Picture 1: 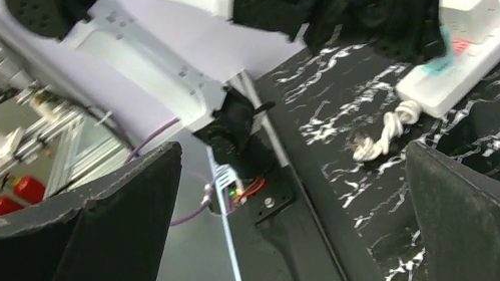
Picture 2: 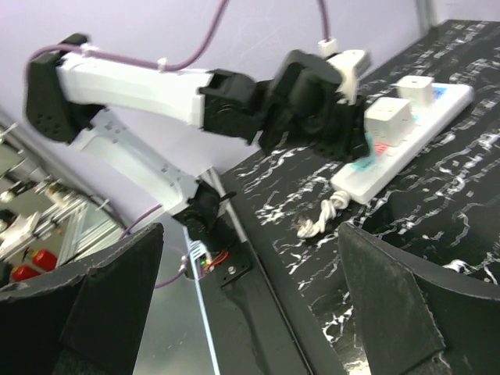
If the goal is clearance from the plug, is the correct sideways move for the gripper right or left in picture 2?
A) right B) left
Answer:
B)
